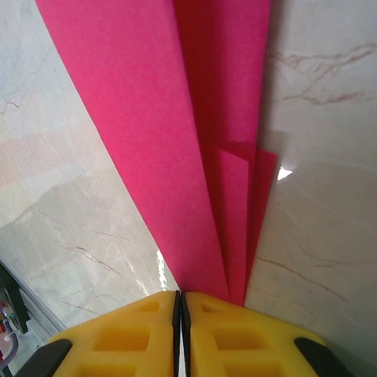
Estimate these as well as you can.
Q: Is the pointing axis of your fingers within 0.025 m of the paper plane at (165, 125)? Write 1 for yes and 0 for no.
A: 0
